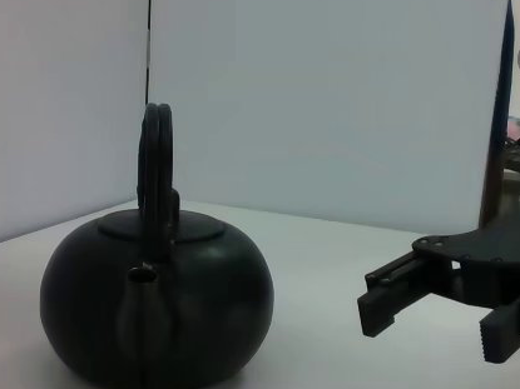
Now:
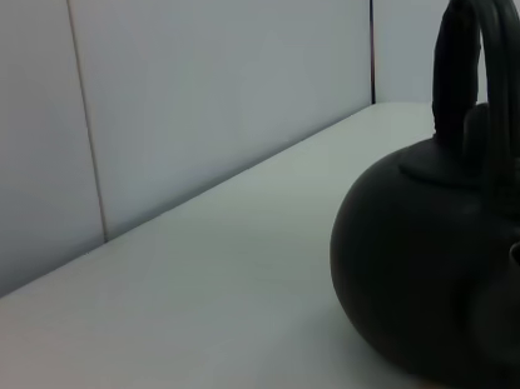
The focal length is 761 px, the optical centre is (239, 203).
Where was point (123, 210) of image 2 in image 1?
out of view
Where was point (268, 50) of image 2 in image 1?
[43, 139]
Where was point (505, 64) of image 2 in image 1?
[157, 157]
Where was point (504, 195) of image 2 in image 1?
[153, 246]
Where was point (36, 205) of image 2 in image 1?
out of view
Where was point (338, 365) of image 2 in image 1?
[39, 378]
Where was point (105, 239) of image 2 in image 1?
out of view
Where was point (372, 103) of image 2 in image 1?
hidden
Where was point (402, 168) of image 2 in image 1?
[98, 227]
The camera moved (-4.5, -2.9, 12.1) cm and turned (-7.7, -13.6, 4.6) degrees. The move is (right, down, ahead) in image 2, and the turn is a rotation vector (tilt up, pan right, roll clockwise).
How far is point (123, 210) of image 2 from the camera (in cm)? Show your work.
Same point in image 1: out of view, so can't triangulate
Depth by eye ≈ 53.5 cm
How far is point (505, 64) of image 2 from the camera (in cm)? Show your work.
Same point in image 1: (157, 157)
Lens distortion: small
Corrected for the turn = (157, 157) rotated by (7.7, 13.6, -4.6) degrees = (331, 52)
Shift in x = 331 − 505 = -174 px
Pixels from centre = 331 − 239 = 92 px
Depth = (focal length × move right − pixels from centre × move ahead) / shift = (761 × (-4.5) − 92 × 12.1) / (-174) = (-3424.5 − 1113.2) / (-174) = -4537.7 / (-174) = 26.1 cm
